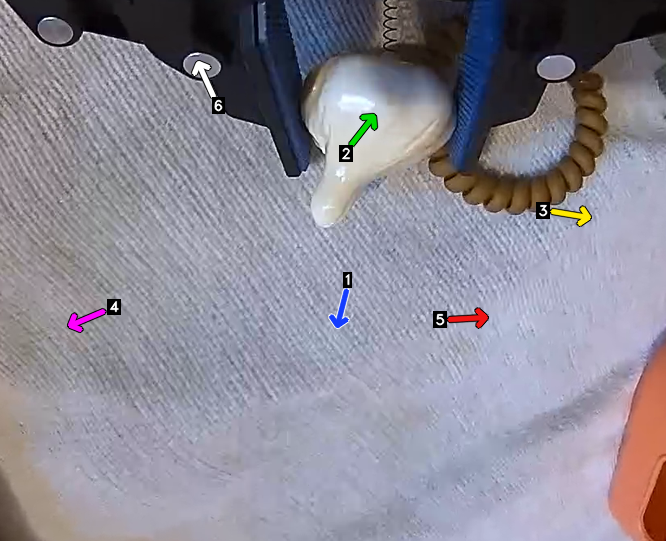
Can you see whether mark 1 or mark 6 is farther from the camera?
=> Mark 1.
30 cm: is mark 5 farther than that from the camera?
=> No.
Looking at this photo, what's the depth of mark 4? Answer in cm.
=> 11.9 cm.
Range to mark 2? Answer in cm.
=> 9.4 cm.
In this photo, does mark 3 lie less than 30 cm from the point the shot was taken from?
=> Yes.
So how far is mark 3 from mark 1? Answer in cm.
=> 8.3 cm.
